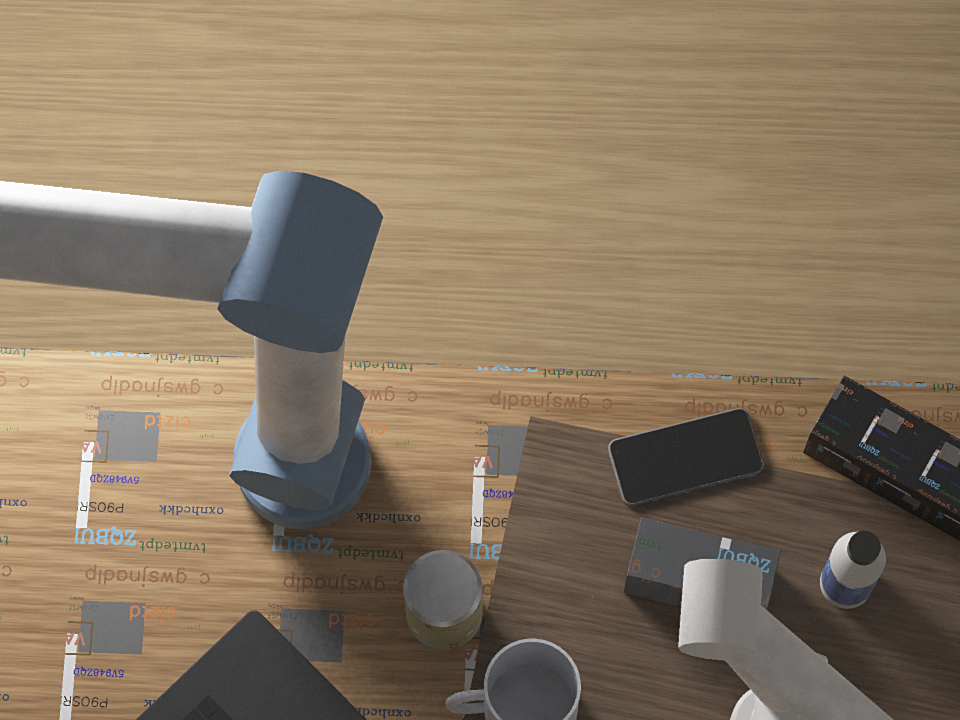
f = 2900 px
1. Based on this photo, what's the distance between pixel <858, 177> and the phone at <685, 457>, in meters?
Roughly 0.95 metres.
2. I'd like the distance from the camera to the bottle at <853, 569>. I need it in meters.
Roughly 2.70 metres.
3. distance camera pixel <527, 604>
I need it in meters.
Roughly 2.82 metres.
